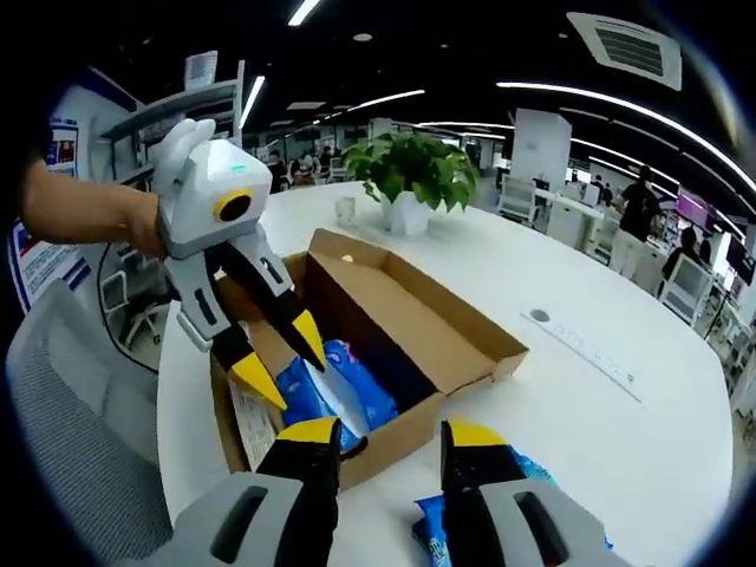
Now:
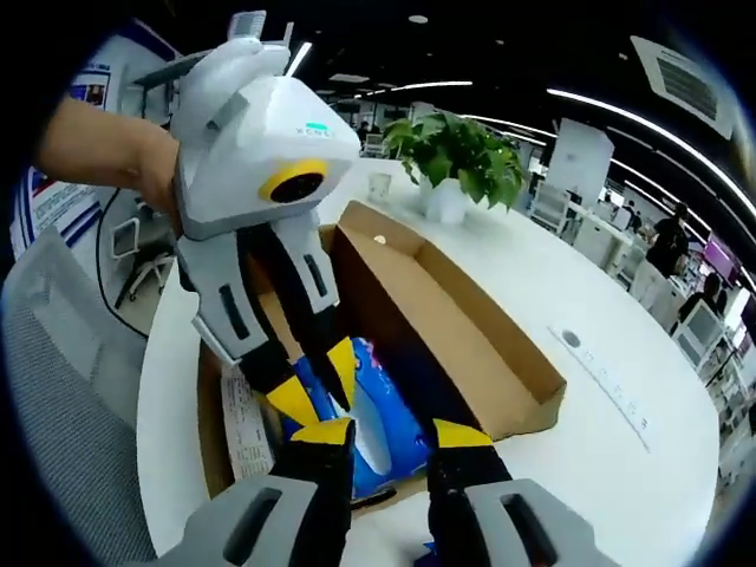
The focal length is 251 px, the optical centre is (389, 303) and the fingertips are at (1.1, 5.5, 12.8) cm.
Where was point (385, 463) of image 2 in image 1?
[364, 428]
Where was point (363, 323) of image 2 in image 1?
[342, 331]
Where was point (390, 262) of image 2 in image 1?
[357, 276]
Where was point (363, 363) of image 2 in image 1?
[342, 358]
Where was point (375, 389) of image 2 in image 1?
[351, 374]
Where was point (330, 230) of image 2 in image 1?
[301, 258]
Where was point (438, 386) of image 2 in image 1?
[405, 367]
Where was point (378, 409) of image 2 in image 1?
[354, 387]
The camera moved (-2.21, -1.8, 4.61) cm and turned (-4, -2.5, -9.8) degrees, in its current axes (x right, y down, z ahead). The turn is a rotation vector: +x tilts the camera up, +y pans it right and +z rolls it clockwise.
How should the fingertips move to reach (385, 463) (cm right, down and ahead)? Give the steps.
Match in image 1: (364, 428)
Lens distortion: too large to triangulate
Estimated depth ≈ 13.4 cm
Right of the camera ≈ -0.2 cm
Down from the camera ≈ 10.1 cm
From the fingertips = (right, down, depth) − fingertips = (-0.2, 10.1, 13.4) − (1.1, 5.5, 12.8) = (-1.3, 4.6, 0.6) cm
Would closing now pinch that exact spot? no
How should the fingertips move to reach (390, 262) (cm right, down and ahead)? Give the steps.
Match in image 1: (357, 276)
Lens distortion: small
With the camera's turn undone = (357, 276) rotated by (4, 2.5, 9.8) degrees = (374, 254)
Parallax in x = 374 − 390 = -16 px
Pixels from centre = 374 − 389 = -15 px
Depth = (focal length × move right − pixels from centre × move ahead) ÷ parallax = (251 × (-2.21) − (-15) × 4.61) ÷ (-16) = (-554.71 − (-69.15)) ÷ (-16) = -485.56 ÷ (-16) = 30.3 cm
Right of the camera = (x − centre x) × depth ÷ focal length = (390 − 389) × 30.3 ÷ 251 = 0.1 cm
Down from the camera = (y − centre y) × depth ÷ focal length = (262 − 303) × 30.3 ÷ 251 = -4.9 cm
From the fingertips = (right, down, depth) − fingertips = (0.1, -4.9, 30.3) − (1.1, 5.5, 12.8) = (-1.0, -10.4, 17.5) cm
Would closing now pinch that exact spot? no
